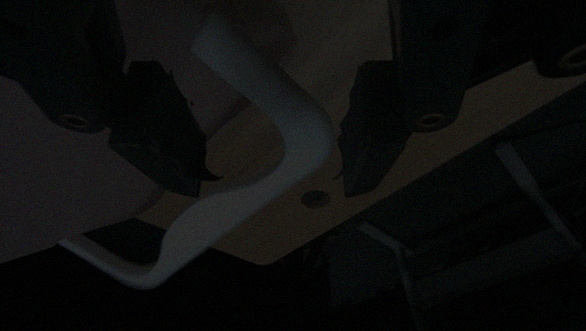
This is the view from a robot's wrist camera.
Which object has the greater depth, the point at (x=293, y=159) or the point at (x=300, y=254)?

the point at (x=300, y=254)

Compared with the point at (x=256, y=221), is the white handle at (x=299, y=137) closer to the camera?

yes

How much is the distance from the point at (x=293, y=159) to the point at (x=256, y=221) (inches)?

around 17 in

